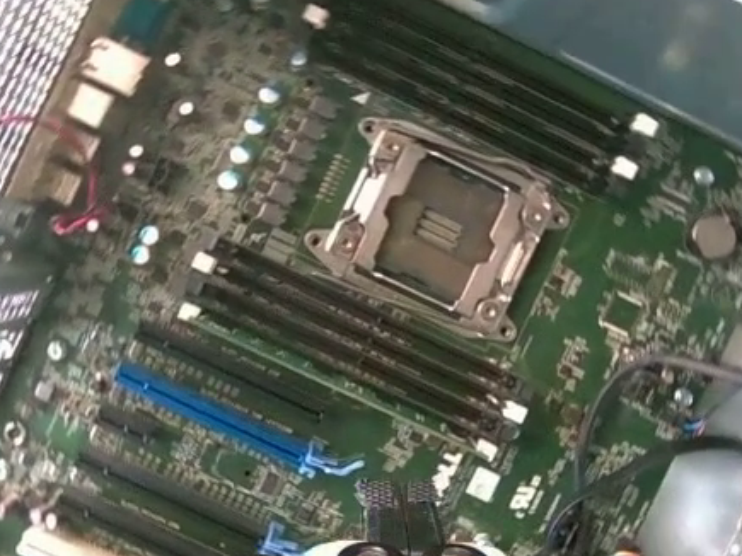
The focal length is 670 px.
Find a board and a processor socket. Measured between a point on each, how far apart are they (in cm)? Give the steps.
Board: at (618, 289), depth ≈ 30.8 cm
Processor socket: at (440, 229), depth ≈ 30.4 cm
Gap across the image ≈ 8.6 cm
Depth gap = 30.8 − 30.4 = 0.4 cm
Straight-line distance = √(gap across the image² + depth gap²) = √(8.6² + 0.4²) = 8.6 cm
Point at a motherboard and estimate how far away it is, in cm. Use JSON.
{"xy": [391, 237], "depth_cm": 30.1}
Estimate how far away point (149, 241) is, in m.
0.291
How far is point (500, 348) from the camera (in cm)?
30.6
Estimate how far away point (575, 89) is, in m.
0.306
